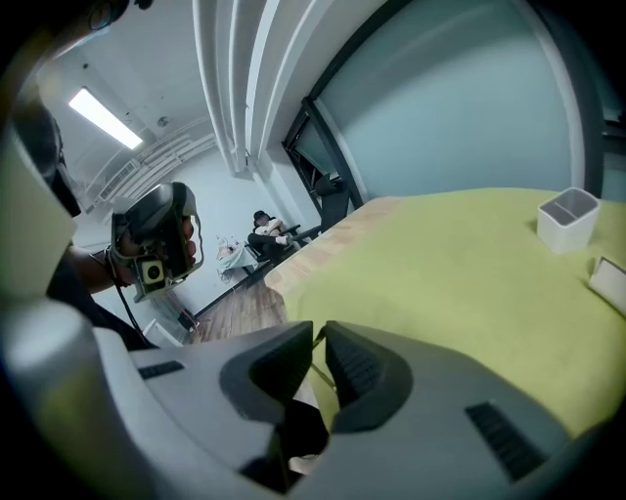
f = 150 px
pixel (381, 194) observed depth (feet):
4.0
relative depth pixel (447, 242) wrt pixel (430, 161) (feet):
-1.4
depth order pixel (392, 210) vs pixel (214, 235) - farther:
pixel (214, 235)
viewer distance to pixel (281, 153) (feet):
6.1
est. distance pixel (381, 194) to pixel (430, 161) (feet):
1.8
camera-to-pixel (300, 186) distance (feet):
6.7
